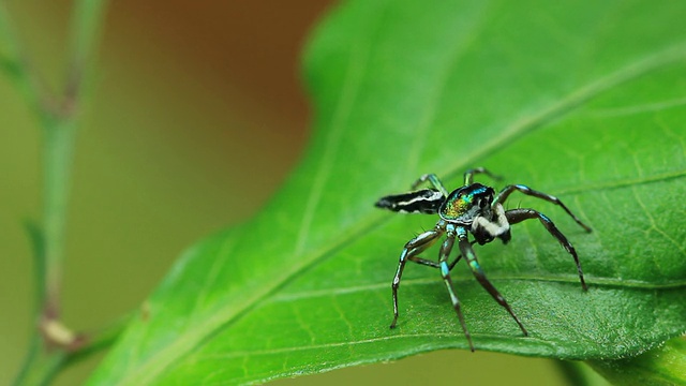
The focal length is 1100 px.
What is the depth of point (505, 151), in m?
0.057
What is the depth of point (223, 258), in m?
0.059
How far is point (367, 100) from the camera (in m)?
0.063
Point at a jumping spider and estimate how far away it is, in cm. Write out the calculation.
Location: (462, 223)
Endpoints: (376, 206), (588, 227)
Apparent size = √((588 − 376)² + (227 − 206)²) = 213 px
True size ≈ 1.1 cm
Distance from the camera = focal length × true size / apparent size = 1100 × 1.1 / 213 = 5.7 cm
